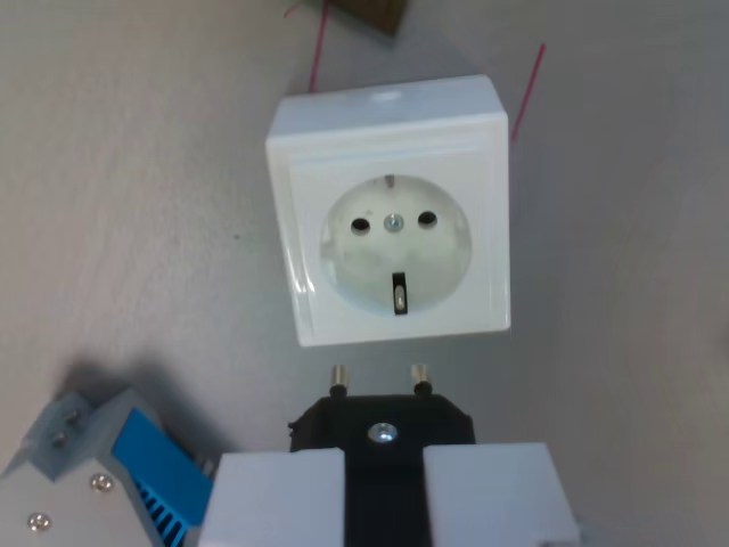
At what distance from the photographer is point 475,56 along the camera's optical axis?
205 mm

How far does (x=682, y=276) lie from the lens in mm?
236

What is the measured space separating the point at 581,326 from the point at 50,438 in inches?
7.37

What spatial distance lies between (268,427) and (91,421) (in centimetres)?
6.4

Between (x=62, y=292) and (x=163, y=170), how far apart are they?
0.198ft

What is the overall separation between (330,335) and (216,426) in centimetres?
10.0

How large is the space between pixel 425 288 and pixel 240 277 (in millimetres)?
76

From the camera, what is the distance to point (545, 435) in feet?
0.873

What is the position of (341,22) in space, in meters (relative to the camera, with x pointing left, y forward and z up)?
(0.008, 0.202, 0.075)

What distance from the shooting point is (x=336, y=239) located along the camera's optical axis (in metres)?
0.189

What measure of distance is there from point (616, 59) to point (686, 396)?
128 mm

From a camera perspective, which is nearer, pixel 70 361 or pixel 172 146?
pixel 172 146

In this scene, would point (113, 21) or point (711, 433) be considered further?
point (711, 433)

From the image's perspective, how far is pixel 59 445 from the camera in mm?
237

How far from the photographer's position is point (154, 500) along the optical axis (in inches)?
9.66

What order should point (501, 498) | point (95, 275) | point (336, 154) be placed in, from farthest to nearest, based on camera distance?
1. point (95, 275)
2. point (336, 154)
3. point (501, 498)

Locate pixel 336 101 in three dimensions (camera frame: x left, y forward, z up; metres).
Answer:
(0.009, 0.196, 0.050)

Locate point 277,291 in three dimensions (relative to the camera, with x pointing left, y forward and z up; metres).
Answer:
(0.032, 0.240, -0.004)

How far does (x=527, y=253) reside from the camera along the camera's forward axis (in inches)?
9.15

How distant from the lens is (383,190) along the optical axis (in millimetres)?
182

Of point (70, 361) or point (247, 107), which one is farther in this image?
point (70, 361)

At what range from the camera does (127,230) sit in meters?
0.231

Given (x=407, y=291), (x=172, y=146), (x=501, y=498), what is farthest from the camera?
(x=172, y=146)
